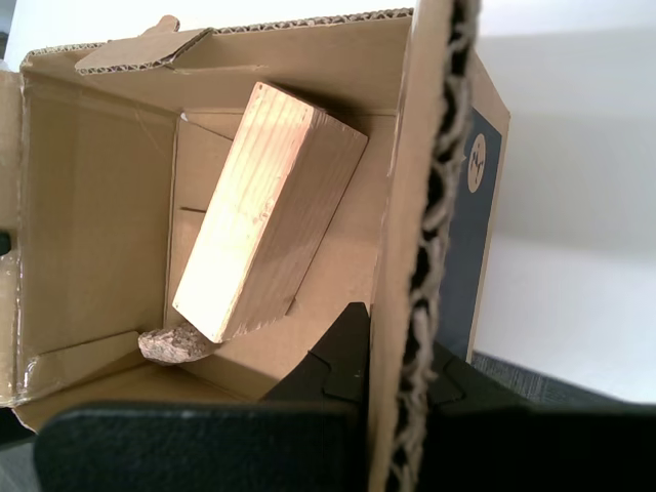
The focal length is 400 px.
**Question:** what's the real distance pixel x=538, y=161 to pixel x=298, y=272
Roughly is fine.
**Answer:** 14 centimeters

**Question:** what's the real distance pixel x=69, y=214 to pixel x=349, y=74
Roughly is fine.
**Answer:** 20 centimeters

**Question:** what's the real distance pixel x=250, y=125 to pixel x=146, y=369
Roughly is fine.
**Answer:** 22 centimeters

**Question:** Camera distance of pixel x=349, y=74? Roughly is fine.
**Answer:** 15 centimeters

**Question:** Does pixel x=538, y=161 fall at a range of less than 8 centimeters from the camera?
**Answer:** nope

